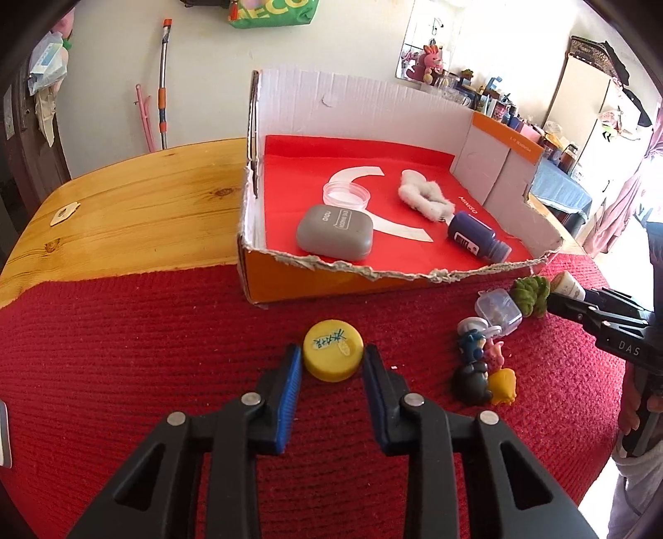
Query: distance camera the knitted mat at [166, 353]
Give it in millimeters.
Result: That's 114 millimeters.
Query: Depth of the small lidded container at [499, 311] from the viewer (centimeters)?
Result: 15.2 centimeters, roughly.
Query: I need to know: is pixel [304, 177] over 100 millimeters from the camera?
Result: Yes
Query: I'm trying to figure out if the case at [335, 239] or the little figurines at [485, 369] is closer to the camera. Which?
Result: It's the little figurines.
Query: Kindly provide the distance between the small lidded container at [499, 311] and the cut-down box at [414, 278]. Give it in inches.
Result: Just about 3.5 inches.
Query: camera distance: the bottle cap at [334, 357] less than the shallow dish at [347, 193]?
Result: Yes
